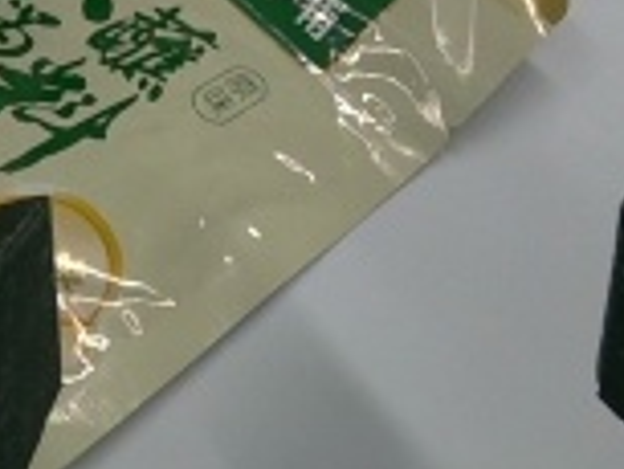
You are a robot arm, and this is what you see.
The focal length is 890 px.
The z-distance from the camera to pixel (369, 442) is 15 centimeters.
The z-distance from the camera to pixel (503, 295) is 16 centimeters.
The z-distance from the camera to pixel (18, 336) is 8 centimeters.
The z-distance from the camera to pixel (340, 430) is 15 centimeters.
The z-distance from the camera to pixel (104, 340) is 14 centimeters.
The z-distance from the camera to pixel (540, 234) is 17 centimeters.
